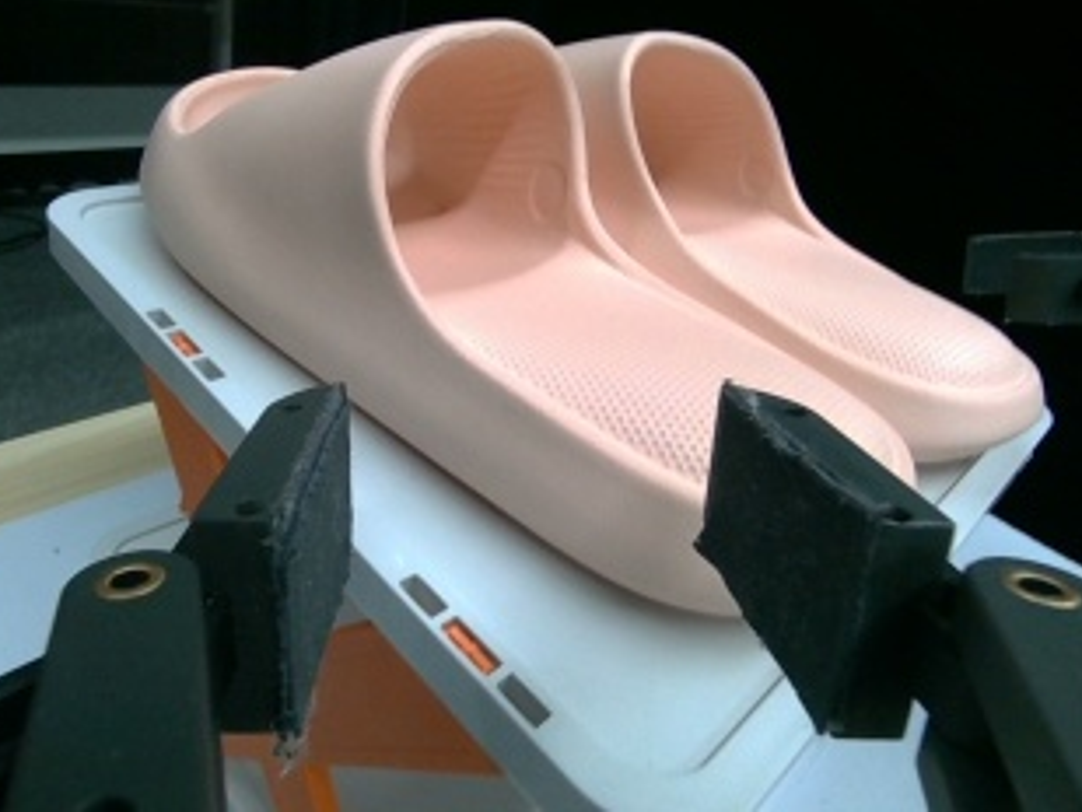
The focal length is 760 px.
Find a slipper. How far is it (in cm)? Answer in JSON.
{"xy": [698, 208], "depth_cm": 29.1}
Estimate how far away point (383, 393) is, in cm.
17.1
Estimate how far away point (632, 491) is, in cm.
14.1
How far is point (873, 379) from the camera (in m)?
0.19
